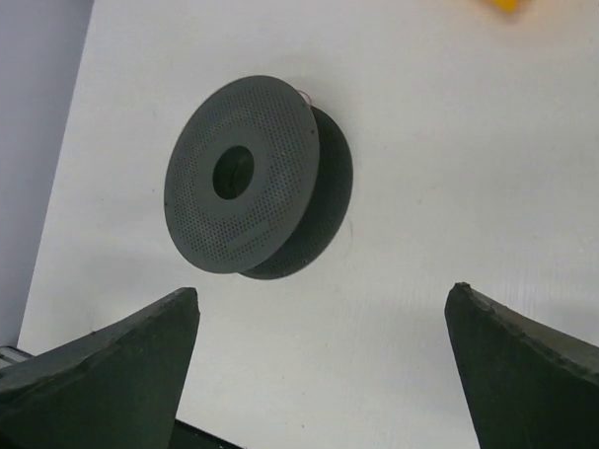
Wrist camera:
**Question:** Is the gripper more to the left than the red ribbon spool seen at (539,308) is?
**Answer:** can't see any red ribbon spool

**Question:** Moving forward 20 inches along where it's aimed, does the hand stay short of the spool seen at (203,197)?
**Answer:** no

